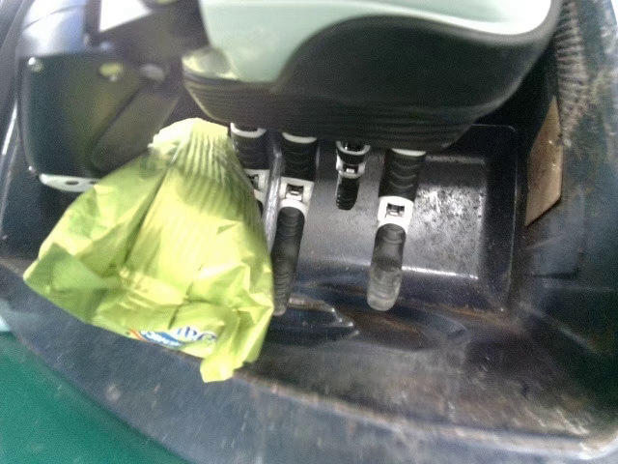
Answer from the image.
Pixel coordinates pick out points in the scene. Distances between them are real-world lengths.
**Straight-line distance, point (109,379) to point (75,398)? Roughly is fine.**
~0.03 meters.

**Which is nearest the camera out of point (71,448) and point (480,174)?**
Point (71,448).

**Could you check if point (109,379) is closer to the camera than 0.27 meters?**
Yes.

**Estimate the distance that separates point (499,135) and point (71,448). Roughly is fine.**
~0.39 meters.

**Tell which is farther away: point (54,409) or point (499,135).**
Point (499,135).

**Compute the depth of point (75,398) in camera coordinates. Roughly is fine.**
~0.12 meters.

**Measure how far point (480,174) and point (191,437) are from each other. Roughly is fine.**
~0.34 meters.

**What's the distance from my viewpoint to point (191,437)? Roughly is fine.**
~0.10 meters.

